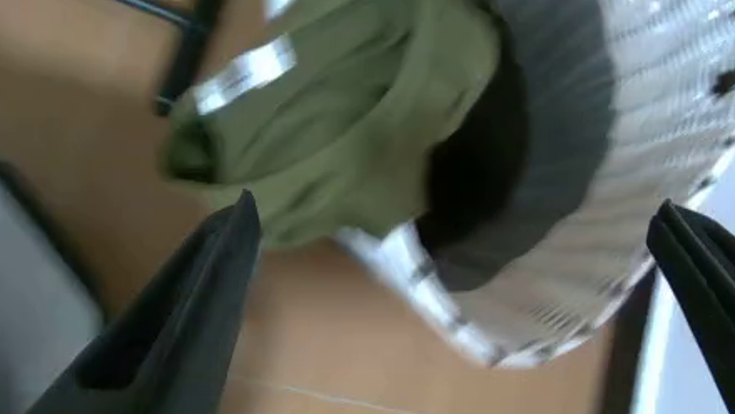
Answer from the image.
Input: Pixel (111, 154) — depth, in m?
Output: 0.644 m
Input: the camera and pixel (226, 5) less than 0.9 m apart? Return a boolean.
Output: true
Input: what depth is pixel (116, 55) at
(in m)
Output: 0.650 m
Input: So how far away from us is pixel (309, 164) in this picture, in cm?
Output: 26.9 cm
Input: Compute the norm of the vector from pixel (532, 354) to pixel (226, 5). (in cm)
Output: 55.8 cm
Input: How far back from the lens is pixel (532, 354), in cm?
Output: 31.8 cm
